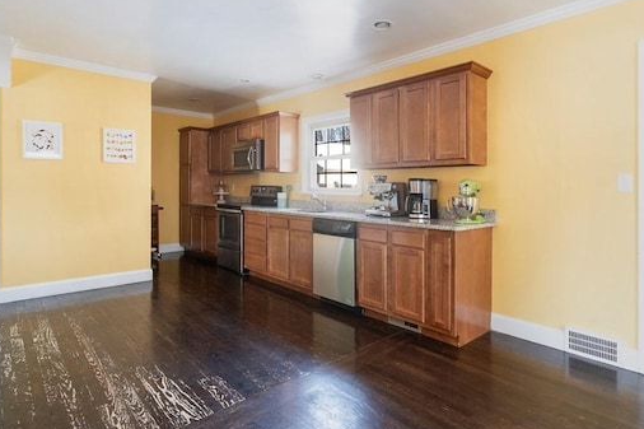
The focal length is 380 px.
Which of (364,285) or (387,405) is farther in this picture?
(364,285)

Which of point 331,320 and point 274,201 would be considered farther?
point 274,201

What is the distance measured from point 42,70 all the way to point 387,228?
4096 millimetres

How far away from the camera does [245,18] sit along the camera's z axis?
3075 mm

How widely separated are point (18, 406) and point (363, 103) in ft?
11.4

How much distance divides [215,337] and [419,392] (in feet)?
5.58

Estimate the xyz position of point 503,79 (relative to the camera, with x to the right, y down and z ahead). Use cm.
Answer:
(156, -116, 310)

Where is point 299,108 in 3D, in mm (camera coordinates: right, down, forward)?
(-301, -1499, 5354)

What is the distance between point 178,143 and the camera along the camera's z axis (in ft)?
23.4

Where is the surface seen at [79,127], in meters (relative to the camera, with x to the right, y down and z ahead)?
(-2.78, -1.01, 4.59)

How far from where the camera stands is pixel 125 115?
4868 mm

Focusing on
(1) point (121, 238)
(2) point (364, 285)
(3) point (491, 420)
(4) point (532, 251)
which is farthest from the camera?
(1) point (121, 238)

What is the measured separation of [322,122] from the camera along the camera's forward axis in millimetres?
5047

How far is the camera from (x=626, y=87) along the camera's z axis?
242cm

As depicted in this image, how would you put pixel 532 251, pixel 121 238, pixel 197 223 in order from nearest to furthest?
pixel 532 251
pixel 121 238
pixel 197 223

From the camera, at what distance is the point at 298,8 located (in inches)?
112

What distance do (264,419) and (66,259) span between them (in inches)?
143

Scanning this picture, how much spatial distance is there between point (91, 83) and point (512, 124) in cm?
463

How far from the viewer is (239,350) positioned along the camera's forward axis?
2963 mm

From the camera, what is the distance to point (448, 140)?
3183 mm

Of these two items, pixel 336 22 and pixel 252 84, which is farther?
pixel 252 84

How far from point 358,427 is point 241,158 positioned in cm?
459

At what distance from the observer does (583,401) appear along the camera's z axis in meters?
2.14
